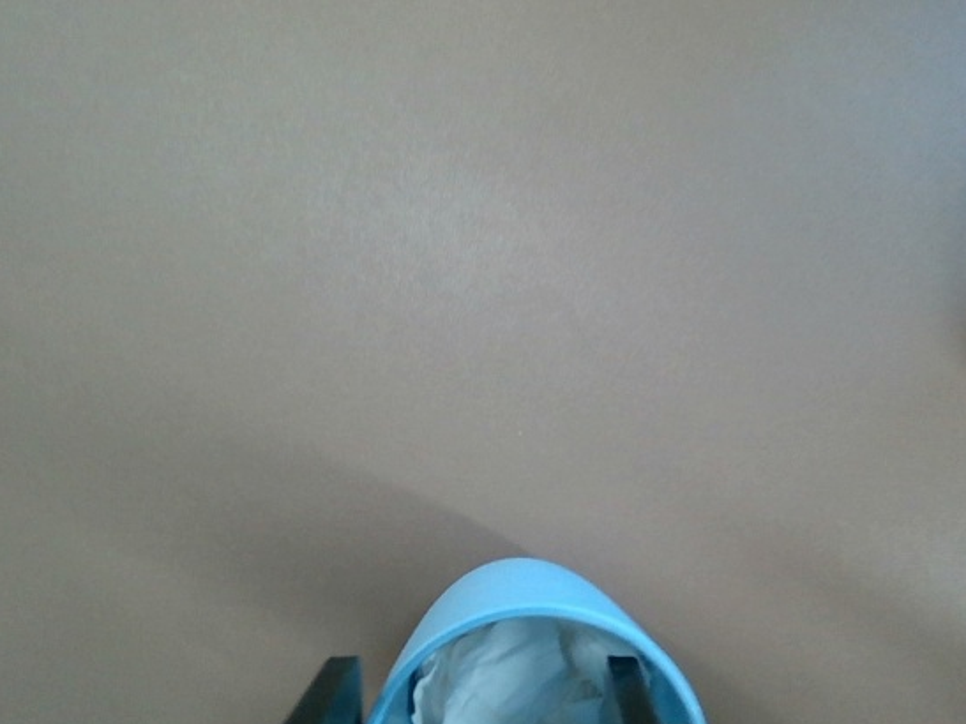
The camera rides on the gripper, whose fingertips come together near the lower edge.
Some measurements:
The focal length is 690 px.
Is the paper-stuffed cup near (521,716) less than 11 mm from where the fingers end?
Nope.
